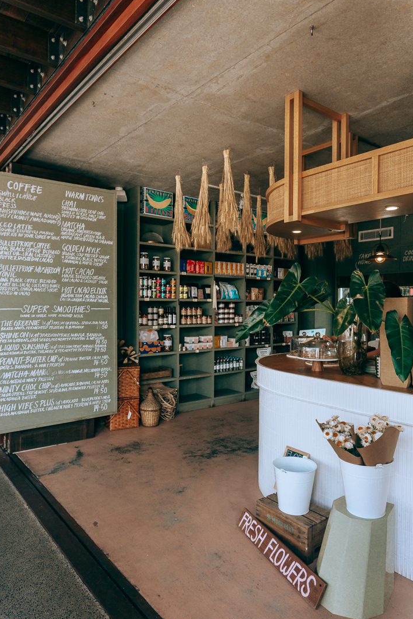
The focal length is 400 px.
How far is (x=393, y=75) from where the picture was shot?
2.49m

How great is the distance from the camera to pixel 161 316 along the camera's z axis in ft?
16.7

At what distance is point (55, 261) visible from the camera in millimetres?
3839

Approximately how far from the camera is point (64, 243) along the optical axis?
153 inches

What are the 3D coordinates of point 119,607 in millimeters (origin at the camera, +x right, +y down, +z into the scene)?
(-401, 1368, 1825)

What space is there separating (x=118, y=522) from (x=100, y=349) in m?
1.93

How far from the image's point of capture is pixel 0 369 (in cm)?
357

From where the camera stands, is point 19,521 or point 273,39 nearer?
point 273,39

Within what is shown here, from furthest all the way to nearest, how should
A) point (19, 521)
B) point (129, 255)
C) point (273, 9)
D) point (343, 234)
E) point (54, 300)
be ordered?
point (129, 255) > point (54, 300) > point (343, 234) > point (19, 521) > point (273, 9)

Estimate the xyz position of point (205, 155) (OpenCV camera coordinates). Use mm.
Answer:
(-11, -1465, 3761)

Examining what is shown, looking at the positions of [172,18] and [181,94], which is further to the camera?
[181,94]

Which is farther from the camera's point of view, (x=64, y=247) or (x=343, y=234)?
(x=64, y=247)

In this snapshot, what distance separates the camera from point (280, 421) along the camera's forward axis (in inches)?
104

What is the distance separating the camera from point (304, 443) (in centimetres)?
247

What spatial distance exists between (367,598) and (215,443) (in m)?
2.33

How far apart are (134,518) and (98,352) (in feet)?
6.18

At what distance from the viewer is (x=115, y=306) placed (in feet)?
13.9

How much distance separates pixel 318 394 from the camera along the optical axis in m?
2.39

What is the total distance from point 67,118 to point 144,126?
0.59 m

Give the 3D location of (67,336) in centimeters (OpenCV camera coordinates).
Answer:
(-137, 27, 390)

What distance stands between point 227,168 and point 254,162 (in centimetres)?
69

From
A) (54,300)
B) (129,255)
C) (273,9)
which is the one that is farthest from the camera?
(129,255)

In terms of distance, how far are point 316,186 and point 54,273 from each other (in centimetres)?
254
